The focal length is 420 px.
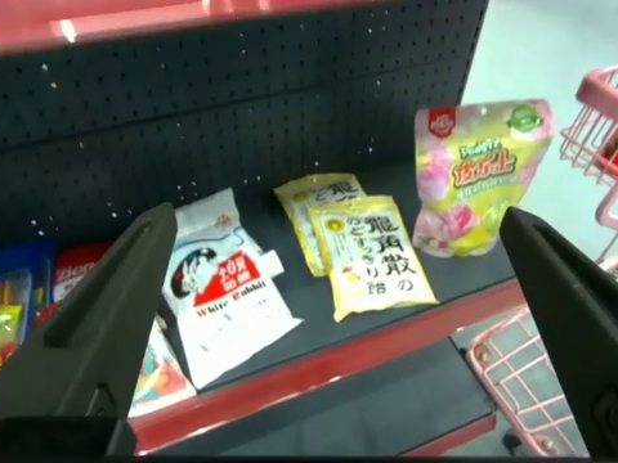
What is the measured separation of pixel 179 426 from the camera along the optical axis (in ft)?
1.456

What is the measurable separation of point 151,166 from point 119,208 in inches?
3.17

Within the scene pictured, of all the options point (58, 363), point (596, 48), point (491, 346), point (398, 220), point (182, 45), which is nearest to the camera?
point (58, 363)

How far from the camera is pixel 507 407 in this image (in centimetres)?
80.1

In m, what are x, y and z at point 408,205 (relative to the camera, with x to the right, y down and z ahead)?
(0.152, -0.040, 0.651)

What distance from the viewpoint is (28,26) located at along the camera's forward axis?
166 millimetres

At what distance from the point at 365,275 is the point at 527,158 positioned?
244mm

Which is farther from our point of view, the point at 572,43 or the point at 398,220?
the point at 572,43

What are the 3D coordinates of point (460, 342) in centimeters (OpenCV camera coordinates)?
(33.3, 24.6, 93.4)

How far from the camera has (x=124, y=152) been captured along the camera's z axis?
0.540 m

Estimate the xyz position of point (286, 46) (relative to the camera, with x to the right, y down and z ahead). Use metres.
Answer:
(-0.029, -0.231, 0.532)

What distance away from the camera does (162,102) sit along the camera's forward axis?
0.517 meters

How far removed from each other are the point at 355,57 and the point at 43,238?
49.0 cm

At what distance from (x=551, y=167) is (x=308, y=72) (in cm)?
140.0

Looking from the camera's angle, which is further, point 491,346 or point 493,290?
point 491,346

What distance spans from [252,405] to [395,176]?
1.363 feet

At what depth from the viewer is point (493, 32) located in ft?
8.628

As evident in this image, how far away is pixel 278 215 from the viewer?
63.4 cm

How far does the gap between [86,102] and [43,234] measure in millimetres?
203

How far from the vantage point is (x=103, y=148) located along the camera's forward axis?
526 millimetres

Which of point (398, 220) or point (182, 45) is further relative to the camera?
point (398, 220)

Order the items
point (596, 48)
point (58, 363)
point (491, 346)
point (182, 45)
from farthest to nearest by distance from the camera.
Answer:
point (596, 48) → point (491, 346) → point (182, 45) → point (58, 363)

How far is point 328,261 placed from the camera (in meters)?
0.546
